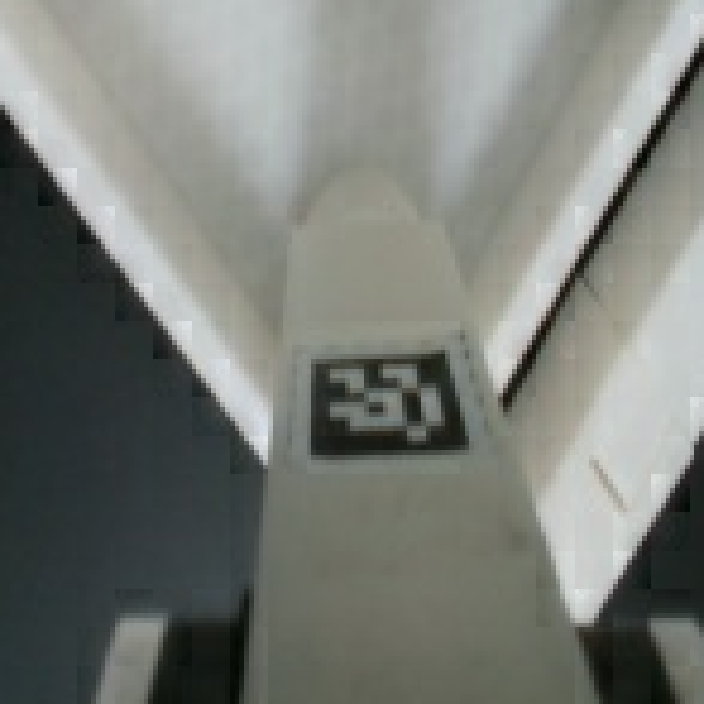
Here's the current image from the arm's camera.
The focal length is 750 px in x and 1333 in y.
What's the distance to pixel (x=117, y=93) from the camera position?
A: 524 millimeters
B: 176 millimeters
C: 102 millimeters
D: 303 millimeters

B

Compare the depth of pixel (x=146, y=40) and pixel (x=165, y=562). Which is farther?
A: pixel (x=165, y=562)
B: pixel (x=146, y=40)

A

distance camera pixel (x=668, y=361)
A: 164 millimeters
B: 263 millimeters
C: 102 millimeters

A

